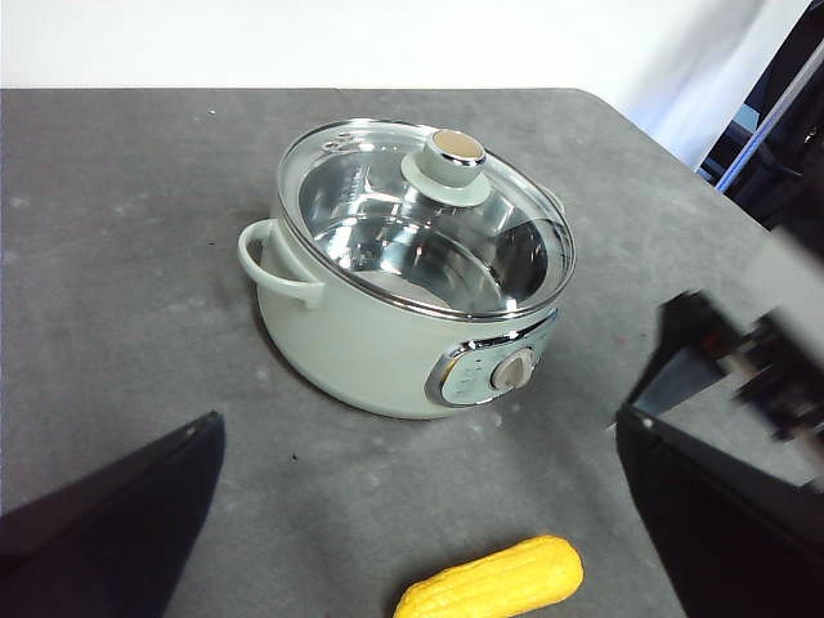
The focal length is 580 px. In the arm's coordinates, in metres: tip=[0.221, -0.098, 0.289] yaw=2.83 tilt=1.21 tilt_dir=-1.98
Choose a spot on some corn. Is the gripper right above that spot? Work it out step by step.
Corn: pixel (531, 576)
Where the gripper would land: below the picture
Error right in the picture ≈ 0.140 m
Error up in the picture ≈ 0.086 m
Picture right, in the arm's axes = (cos(yaw), sin(yaw)) = (cos(2.83), sin(2.83)) = (-0.952, 0.307)
Picture up, in the arm's axes = (-sin(yaw), cos(yaw)) = (-0.307, -0.952)
Move = error right * picture right + error up * picture up = 0.140 * (-0.952, 0.307) + 0.086 * (-0.307, -0.952) = (-0.160, -0.039) m
Goal = tip + move = (0.221, -0.098) + (-0.160, -0.039) = (0.061, -0.137) m
Distance to move = sqrt((-0.160)^2 + (-0.039)^2) = 0.165 m
Lined up (within 0.02 m)? 0.165 >= 0.02, so no
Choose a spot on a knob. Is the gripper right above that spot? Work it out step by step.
Knob: pixel (513, 372)
Where the gripper would land: below the picture
Error right in the picture ≈ 0.120 m
Error up in the picture ≈ 0.206 m
Picture right, in the arm's axes = (cos(yaw), sin(yaw)) = (cos(2.83), sin(2.83)) = (-0.952, 0.307)
Picture up, in the arm's axes = (-sin(yaw), cos(yaw)) = (-0.307, -0.952)
Move = error right * picture right + error up * picture up = 0.120 * (-0.952, 0.307) + 0.206 * (-0.307, -0.952) = (-0.177, -0.159) m
Goal = tip + move = (0.221, -0.098) + (-0.177, -0.159) = (0.044, -0.257) m
Distance to move = sqrt((-0.177)^2 + (-0.159)^2) = 0.238 m
Lined up (within 0.02 m)? 0.238 >= 0.02, so no
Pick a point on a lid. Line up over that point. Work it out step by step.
Lid: pixel (482, 245)
Where the gripper would land: below the picture
Error right in the picture ≈ 0.112 m
Error up in the picture ≈ 0.372 m
Picture right, in the arm's axes = (cos(yaw), sin(yaw)) = (cos(2.83), sin(2.83)) = (-0.952, 0.307)
Picture up, in the arm's axes = (-sin(yaw), cos(yaw)) = (-0.307, -0.952)
Move = error right * picture right + error up * picture up = 0.112 * (-0.952, 0.307) + 0.372 * (-0.307, -0.952) = (-0.221, -0.320) m
Goal = tip + move = (0.221, -0.098) + (-0.221, -0.320) = (0.000, -0.418) m
Distance to move = sqrt((-0.221)^2 + (-0.320)^2) = 0.389 m
Lined up before the move (within 0.02 m)? 0.389 >= 0.02, so no
